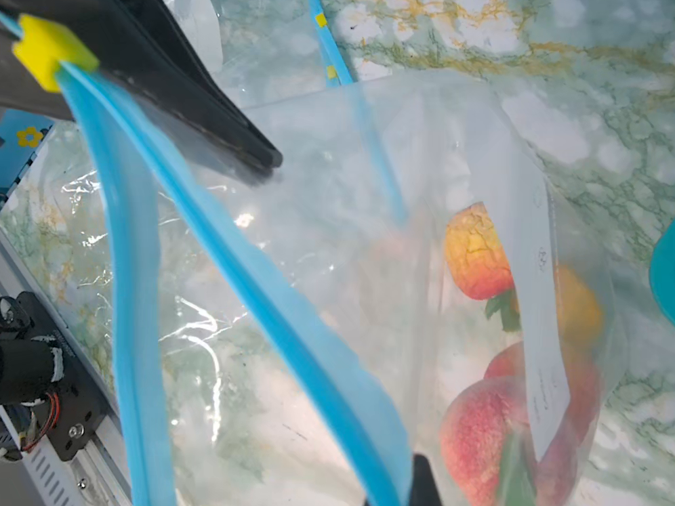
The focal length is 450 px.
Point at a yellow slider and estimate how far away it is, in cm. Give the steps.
Location: (52, 49)
Endpoints: (27, 69), (71, 31)
Span in pixels = sqrt((71 - 27)**2 + (69 - 31)**2) = 58 px
Physical span ~ 1.2 cm
Depth = focal length * physical span / span in pixels = 450 * 1.2 / 58 = 9.3 cm
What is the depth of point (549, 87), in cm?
40.2
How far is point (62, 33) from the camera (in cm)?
10.2
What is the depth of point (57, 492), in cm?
46.4
